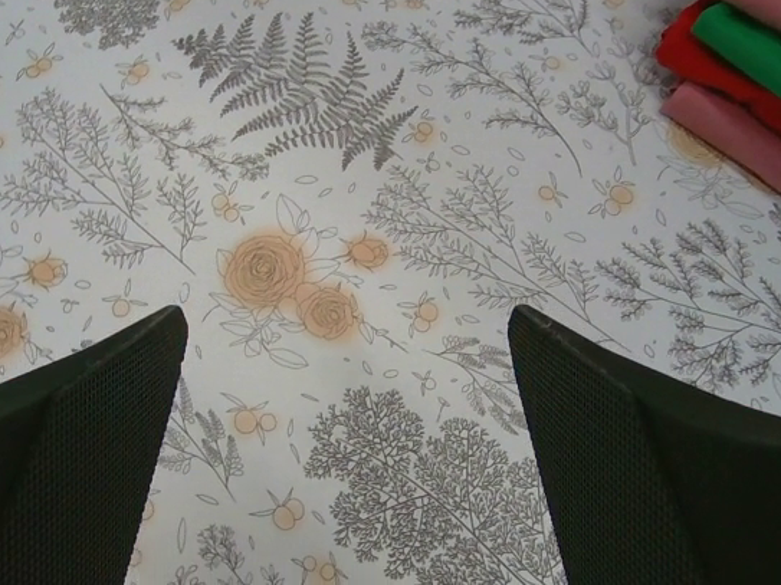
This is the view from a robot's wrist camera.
The forward offset of the floral table covering from the gripper's fingertips along the gripper's pointing direction is 0.185 meters.
The distance from the fingertips to the pink cloth @ 706,114 is 0.275 meters.
